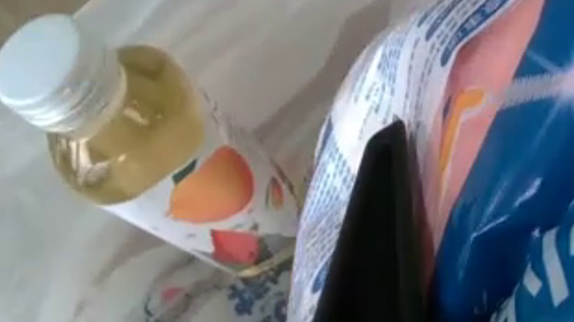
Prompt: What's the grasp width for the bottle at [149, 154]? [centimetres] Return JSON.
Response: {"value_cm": 6.0}

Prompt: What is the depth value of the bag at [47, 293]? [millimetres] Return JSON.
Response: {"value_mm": 338}

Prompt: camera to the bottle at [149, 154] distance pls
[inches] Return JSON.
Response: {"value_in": 9.2}

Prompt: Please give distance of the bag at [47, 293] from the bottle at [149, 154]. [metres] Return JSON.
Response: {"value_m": 0.160}

